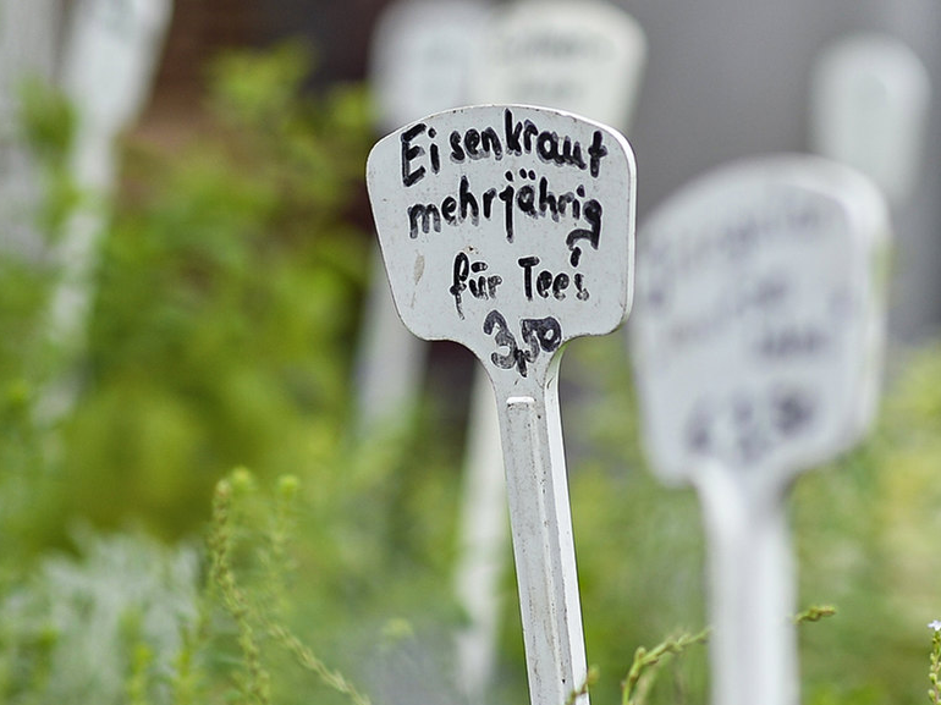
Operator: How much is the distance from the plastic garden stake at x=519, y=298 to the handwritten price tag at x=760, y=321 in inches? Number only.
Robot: 4.7
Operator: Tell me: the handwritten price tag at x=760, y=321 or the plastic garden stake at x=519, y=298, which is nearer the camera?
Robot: handwritten price tag
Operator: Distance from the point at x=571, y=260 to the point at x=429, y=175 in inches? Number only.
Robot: 1.8
